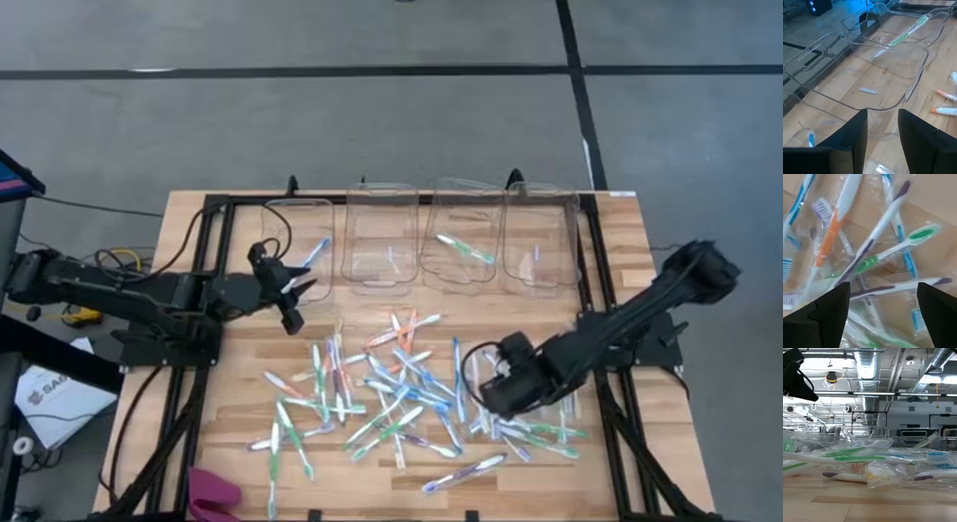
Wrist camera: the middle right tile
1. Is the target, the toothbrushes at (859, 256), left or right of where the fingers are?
left
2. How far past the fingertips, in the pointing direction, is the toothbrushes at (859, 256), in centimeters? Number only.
6.4
